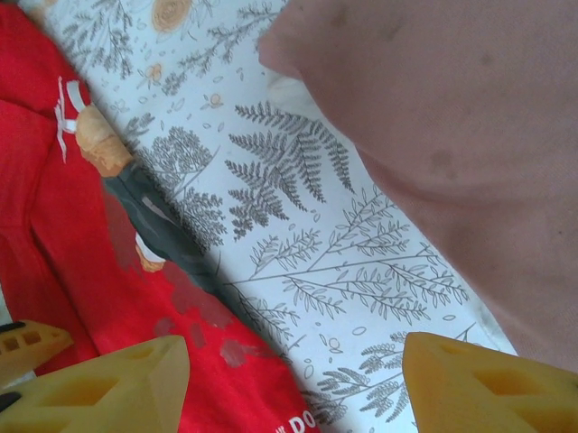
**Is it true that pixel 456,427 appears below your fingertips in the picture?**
yes

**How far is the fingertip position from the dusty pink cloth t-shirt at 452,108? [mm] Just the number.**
88

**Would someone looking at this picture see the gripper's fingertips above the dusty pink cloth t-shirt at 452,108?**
no

